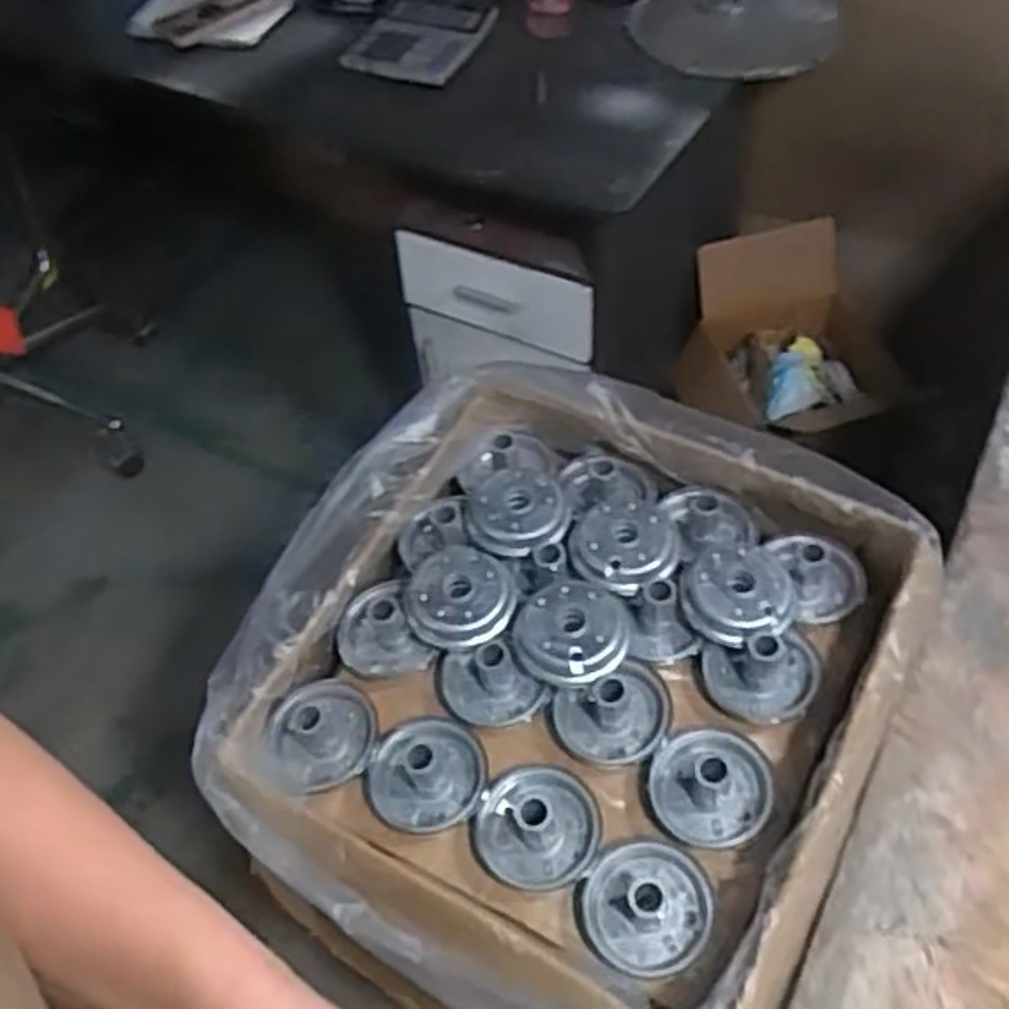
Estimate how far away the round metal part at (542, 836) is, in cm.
74.5
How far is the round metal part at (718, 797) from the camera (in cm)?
74.9
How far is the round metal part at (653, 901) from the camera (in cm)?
70.6
